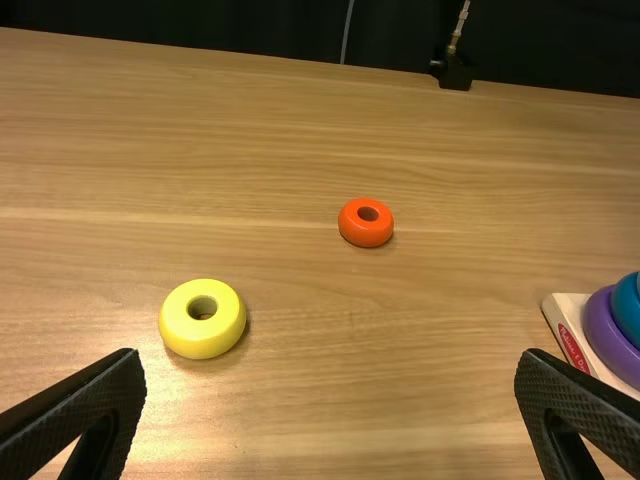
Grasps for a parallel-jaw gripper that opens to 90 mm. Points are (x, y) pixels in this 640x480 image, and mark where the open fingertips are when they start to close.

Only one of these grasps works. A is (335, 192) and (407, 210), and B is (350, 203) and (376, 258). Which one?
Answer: B

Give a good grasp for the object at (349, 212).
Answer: [[325, 218], [403, 240]]

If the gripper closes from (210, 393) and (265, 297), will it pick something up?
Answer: No

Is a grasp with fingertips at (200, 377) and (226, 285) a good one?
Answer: Yes

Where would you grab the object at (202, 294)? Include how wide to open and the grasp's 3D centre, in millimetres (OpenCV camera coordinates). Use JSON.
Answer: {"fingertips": [[140, 337], [263, 315]], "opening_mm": 70, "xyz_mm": [-70, 52, 230]}

